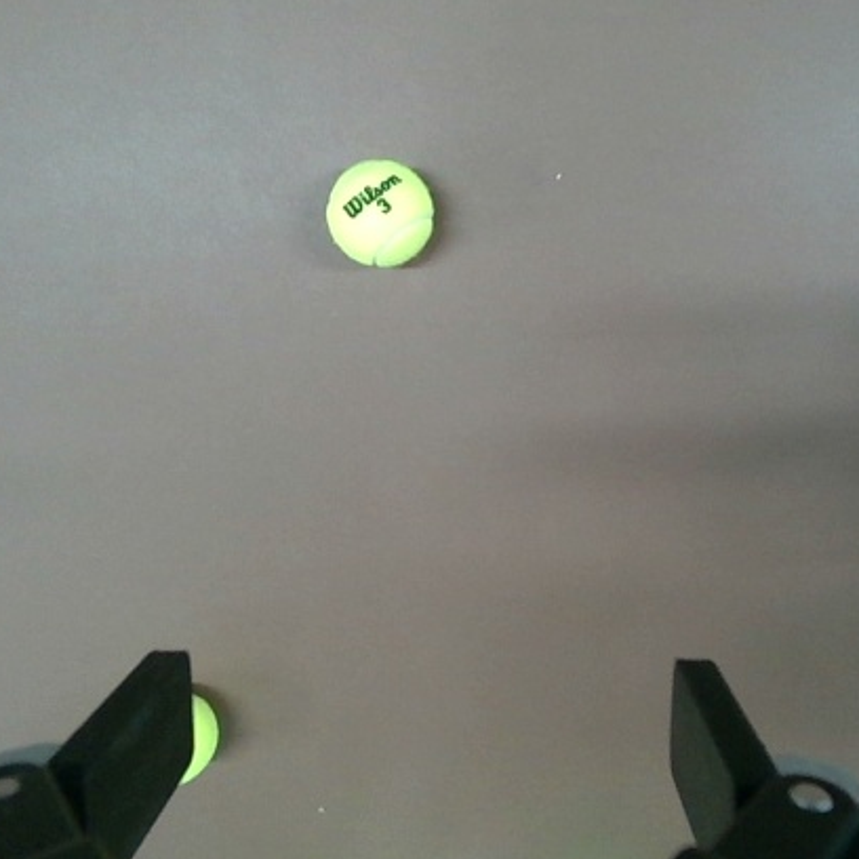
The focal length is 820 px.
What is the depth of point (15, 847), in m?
0.09
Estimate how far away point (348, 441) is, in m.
0.60
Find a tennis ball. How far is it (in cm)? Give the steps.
Pixel: (382, 209)
Opposite edges: (327, 213), (432, 213)
Span in pixels = 432 - 327 = 105 px
Actual span ≈ 6.7 cm
Depth = focal length · actual span / span in pixels = 820 · 6.7 / 105 = 52.3 cm
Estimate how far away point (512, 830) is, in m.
0.66
